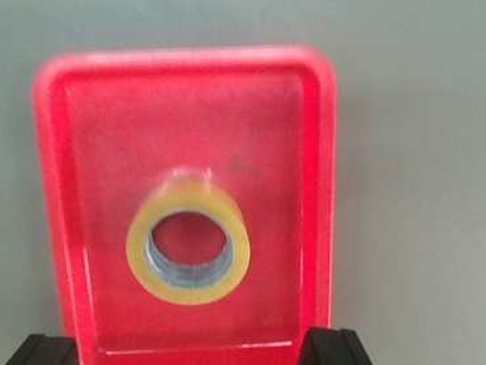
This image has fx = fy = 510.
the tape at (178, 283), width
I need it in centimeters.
That'd be about 11.2 centimeters.
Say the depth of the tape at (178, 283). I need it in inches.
18.9 inches, roughly.
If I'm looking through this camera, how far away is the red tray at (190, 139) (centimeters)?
Maybe 48.1 centimeters.
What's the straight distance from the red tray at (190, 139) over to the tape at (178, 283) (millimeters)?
I get 137 millimeters.
